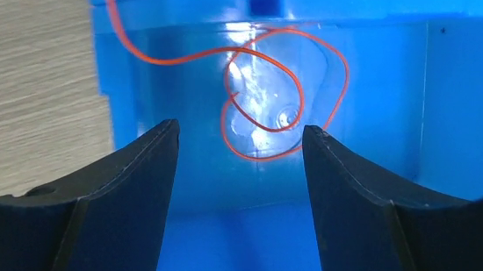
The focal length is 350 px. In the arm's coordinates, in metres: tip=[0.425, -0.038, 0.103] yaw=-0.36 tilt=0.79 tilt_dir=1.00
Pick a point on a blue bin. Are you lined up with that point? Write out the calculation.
Blue bin: pixel (428, 31)
Spot straight below the gripper: (215, 105)
Error right in the image ≈ 0.157 m
Error up in the image ≈ 0.053 m
Image right, in the arm's axes = (cos(yaw), sin(yaw)) = (cos(-0.36), sin(-0.36)) = (0.936, -0.352)
Image up, in the arm's axes = (-sin(yaw), cos(yaw)) = (0.352, 0.936)
Move = error right × image right + error up × image up = 0.157 × (0.936, -0.352) + 0.053 × (0.352, 0.936) = (0.166, -0.006) m
Target = tip + move = (0.425, -0.038) + (0.166, -0.006) = (0.591, -0.044) m
Distance to move = √(0.166² + (-0.006)²) = 0.166 m
Lined up (within 0.02 m)? 0.166 ≥ 0.02, so no
